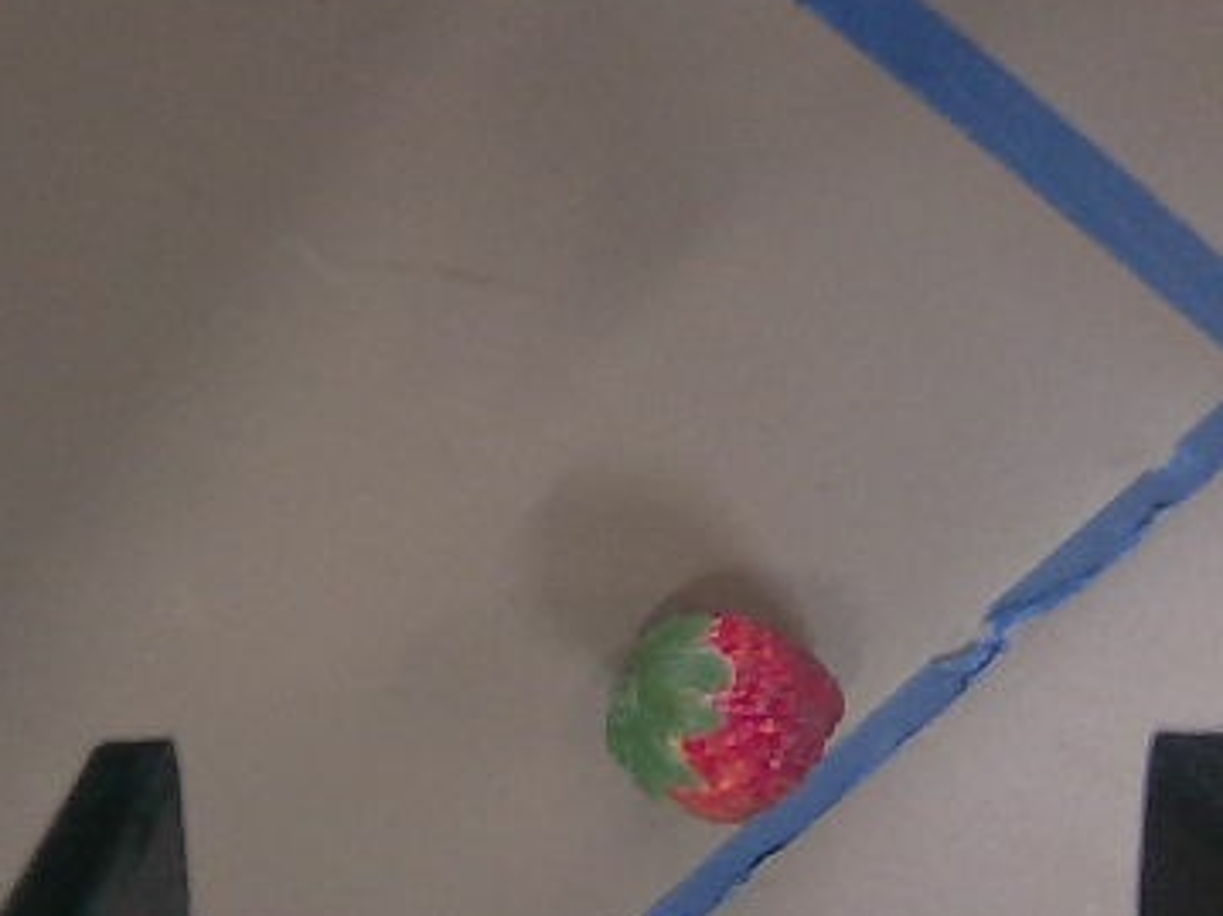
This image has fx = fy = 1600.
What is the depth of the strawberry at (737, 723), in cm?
23.4
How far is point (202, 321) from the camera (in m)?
0.221
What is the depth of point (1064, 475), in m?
0.247
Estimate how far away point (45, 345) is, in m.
0.221
